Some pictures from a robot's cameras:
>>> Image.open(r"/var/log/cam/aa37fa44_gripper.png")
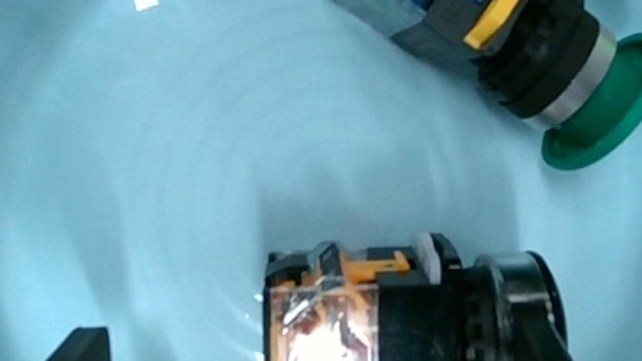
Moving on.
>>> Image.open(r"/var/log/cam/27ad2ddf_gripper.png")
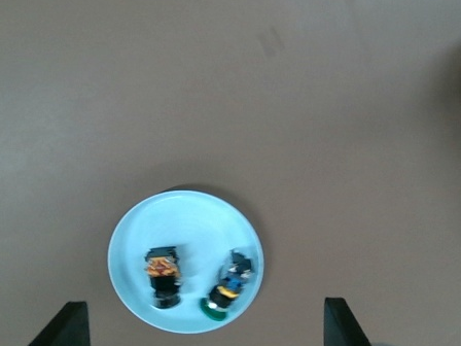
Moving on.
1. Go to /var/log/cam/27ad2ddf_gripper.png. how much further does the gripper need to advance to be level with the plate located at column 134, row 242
Approximately 12.5 inches.
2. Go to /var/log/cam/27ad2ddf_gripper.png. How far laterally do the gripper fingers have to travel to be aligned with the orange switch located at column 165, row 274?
2.8 inches to the left.
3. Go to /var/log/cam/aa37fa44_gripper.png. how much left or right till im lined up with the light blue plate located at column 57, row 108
My estimate is 2.4 inches to the left.
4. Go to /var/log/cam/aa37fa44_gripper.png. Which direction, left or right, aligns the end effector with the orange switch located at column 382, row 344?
Going by the photo, right.
